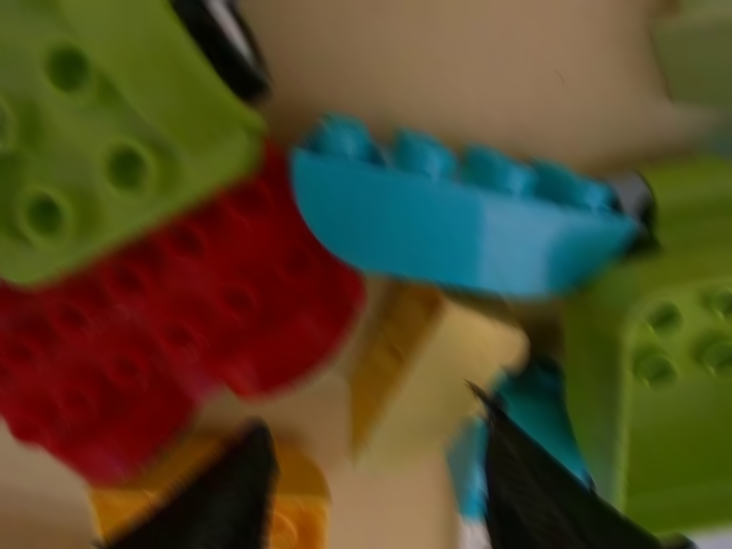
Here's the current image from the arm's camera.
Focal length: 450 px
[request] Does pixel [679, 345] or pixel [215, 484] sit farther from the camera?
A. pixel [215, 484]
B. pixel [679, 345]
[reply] B
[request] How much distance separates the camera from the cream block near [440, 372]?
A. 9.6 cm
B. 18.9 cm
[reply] A
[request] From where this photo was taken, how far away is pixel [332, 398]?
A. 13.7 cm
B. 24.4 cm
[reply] A
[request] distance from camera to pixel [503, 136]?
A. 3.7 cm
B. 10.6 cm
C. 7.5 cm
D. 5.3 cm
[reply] B
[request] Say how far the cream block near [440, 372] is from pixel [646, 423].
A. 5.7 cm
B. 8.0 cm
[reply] A
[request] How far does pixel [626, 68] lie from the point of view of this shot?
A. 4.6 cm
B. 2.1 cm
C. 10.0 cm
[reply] C
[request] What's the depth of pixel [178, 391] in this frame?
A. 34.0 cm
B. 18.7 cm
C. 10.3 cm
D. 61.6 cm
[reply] C
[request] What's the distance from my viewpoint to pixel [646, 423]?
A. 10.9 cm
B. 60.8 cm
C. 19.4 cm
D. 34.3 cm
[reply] A
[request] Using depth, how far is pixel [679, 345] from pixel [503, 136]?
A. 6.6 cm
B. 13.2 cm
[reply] A
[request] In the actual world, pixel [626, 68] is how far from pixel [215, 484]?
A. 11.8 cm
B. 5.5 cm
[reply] A
